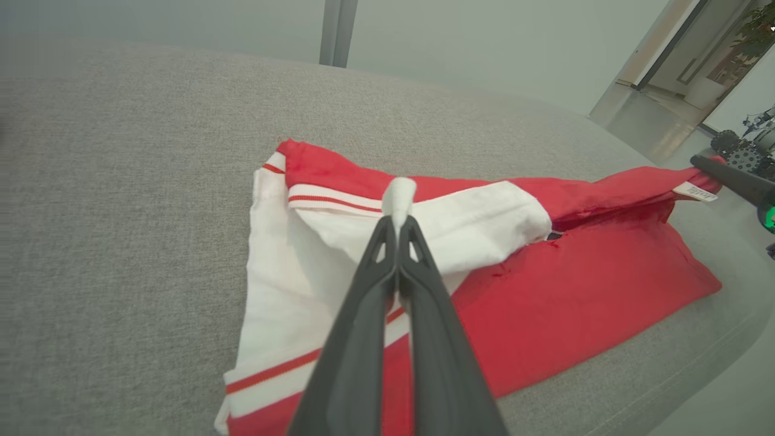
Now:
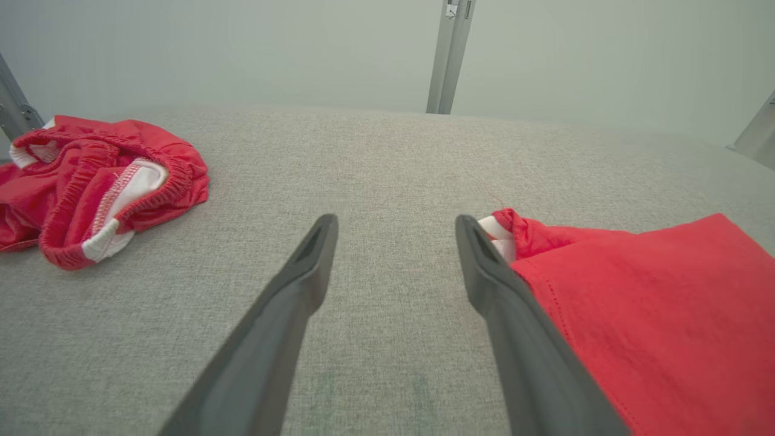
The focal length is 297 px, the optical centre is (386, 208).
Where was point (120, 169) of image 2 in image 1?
out of view
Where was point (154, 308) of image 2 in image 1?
out of view
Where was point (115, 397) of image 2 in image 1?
out of view
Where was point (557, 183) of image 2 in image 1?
[433, 137]
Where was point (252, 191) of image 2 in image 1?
[62, 142]
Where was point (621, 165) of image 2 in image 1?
[491, 124]
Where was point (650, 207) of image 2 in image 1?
[511, 161]
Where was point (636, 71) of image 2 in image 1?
[515, 43]
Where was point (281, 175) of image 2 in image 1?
[107, 122]
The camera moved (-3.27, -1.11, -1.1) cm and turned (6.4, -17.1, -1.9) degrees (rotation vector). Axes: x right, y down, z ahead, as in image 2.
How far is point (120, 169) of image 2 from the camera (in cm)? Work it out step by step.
Same point in image 1: out of view, so can't triangulate
Depth by eye ≈ 19.0 cm
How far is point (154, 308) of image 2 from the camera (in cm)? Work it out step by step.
Same point in image 1: out of view, so can't triangulate
Depth by eye ≈ 16.8 cm
